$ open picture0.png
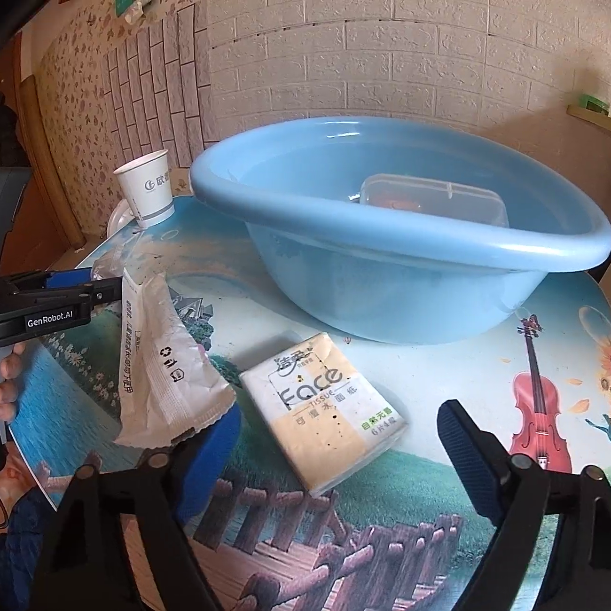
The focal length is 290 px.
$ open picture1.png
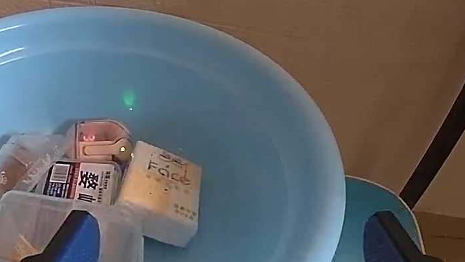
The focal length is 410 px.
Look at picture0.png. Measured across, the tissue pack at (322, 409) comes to 4.5 cm.
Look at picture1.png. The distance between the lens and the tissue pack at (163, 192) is 23.4 cm.
